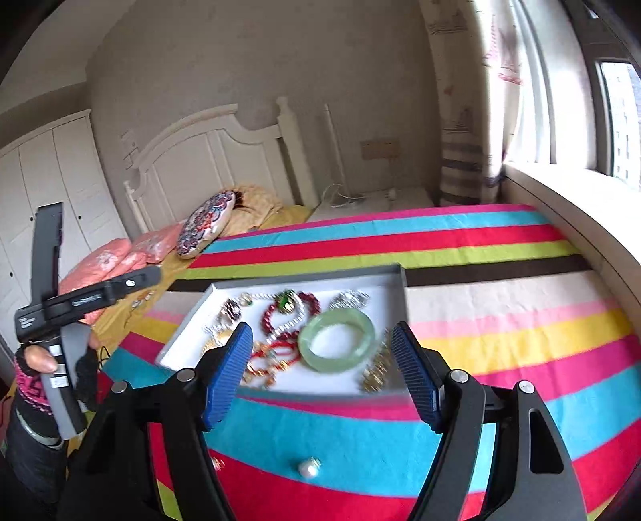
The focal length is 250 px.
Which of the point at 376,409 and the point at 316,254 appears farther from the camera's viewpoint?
the point at 316,254

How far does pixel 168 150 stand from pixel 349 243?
4.760 feet

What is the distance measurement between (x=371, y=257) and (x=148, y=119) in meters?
1.792

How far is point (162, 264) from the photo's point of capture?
1137mm

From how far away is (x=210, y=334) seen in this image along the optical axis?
31.7 cm

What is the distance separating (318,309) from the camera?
0.297 metres

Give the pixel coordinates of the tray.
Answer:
(397, 277)

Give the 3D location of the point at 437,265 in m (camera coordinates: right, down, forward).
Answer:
(0.164, 0.001, 0.325)

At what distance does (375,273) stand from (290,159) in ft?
3.210

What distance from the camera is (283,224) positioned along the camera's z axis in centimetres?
106.7

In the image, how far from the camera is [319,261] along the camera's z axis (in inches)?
16.47

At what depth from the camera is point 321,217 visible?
101.8 centimetres

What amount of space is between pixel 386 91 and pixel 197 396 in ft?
3.871

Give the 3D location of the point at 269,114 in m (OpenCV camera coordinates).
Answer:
(-0.258, -0.743, 1.041)

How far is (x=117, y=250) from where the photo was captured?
3.340 ft

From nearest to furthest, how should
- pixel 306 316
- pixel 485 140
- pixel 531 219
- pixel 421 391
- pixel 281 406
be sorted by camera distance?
pixel 421 391 < pixel 281 406 < pixel 306 316 < pixel 531 219 < pixel 485 140

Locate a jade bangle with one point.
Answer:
(337, 341)

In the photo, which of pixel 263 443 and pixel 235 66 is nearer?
pixel 263 443

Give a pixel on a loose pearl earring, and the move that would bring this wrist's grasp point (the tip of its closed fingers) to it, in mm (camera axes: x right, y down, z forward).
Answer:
[309, 469], offset (-11, 117, 10)

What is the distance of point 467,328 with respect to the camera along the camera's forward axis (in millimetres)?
223
